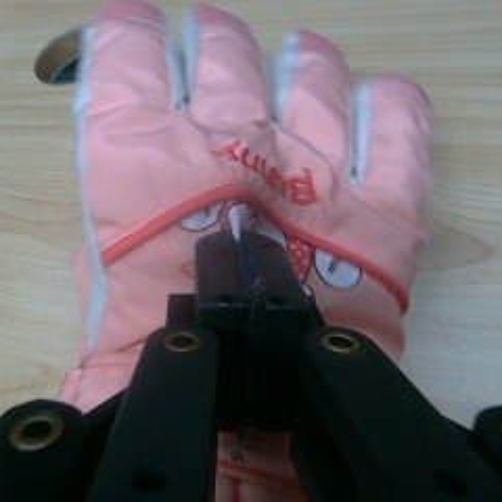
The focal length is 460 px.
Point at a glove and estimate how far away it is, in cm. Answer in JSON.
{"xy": [224, 145], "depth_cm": 12.0}
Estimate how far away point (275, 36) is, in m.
0.212
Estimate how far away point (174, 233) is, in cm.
11.5
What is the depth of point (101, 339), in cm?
11.5
